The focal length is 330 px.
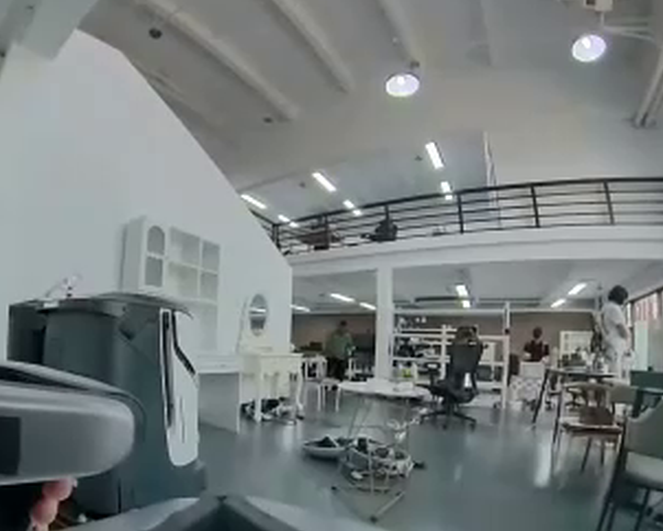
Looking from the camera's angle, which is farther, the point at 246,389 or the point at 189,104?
the point at 189,104

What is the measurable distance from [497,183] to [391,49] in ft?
9.064

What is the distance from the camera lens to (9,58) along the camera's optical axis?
3.295 feet

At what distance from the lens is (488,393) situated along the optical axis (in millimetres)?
4979

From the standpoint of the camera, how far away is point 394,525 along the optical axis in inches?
51.92

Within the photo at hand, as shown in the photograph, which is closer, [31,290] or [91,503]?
[91,503]

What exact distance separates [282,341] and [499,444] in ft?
9.149

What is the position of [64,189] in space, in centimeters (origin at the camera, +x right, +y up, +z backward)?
(-171.5, 59.9, -177.8)

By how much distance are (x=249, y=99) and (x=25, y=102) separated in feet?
18.599

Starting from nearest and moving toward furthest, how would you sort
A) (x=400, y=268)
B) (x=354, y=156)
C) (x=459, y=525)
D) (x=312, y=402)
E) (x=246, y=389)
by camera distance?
(x=459, y=525), (x=246, y=389), (x=312, y=402), (x=400, y=268), (x=354, y=156)

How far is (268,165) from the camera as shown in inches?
273.02

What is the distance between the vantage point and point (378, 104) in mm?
6378

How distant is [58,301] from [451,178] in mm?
8094

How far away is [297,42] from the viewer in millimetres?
5293

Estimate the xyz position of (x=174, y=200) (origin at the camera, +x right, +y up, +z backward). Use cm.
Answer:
(-139.9, 64.4, -285.2)

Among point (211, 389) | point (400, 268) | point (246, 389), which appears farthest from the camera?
point (400, 268)

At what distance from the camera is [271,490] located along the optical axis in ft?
5.035

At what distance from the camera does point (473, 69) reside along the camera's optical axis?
5664 millimetres

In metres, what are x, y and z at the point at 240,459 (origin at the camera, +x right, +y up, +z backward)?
(-0.563, -1.300, -1.923)

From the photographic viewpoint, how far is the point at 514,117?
563.9 cm

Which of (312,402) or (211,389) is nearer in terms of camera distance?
(211,389)

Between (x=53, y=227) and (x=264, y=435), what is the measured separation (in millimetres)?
2339

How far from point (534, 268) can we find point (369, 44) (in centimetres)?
435.1
